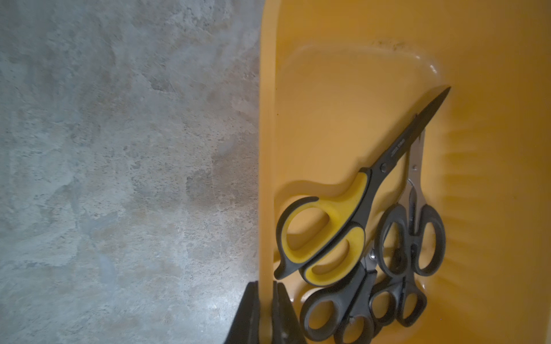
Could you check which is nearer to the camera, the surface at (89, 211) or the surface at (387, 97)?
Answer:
The surface at (89, 211) is the nearer one.
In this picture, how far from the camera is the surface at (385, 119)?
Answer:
That's 15 cm.
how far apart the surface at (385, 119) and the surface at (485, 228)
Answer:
I get 11 cm.
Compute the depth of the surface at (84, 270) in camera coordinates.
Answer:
Roughly 12 cm.
